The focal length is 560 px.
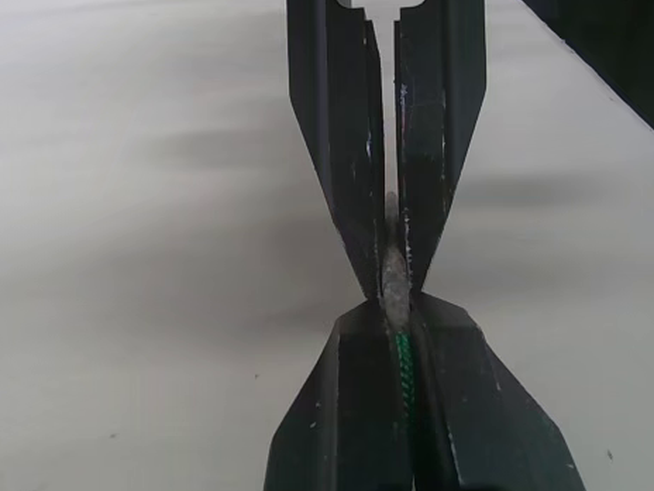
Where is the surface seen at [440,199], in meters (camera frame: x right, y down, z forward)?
(0.019, -0.008, 0.093)

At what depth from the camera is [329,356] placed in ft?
0.244

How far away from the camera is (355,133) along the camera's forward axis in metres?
0.092

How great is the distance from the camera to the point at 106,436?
108mm

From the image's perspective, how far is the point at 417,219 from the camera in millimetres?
94

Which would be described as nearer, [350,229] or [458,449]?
[458,449]

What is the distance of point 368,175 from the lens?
0.300ft

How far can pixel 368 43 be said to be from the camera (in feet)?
0.310

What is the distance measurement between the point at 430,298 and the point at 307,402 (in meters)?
0.028

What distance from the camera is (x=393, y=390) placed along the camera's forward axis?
67mm

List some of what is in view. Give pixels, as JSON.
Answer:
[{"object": "lace", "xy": [403, 356]}]

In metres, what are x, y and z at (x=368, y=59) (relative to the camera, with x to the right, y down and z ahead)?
(0.007, -0.031, 0.093)

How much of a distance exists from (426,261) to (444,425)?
35 mm

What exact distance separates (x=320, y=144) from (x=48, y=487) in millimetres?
82

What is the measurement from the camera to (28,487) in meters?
0.105

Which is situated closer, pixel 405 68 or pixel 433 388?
pixel 433 388
